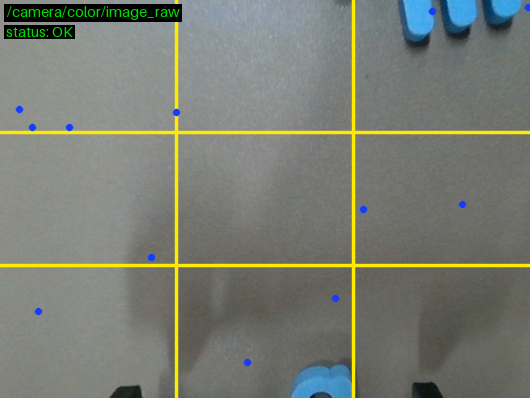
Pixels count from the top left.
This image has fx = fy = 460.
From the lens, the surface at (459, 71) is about 0.151 metres away.
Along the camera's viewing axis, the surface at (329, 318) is 0.164 metres out.
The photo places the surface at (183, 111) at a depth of 0.163 metres.
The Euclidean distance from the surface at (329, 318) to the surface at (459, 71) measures 0.098 metres.
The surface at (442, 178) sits 0.154 metres from the camera.
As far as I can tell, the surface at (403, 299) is 0.160 metres from the camera.
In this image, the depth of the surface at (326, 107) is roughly 0.157 metres.
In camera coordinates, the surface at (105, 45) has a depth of 0.164 metres.
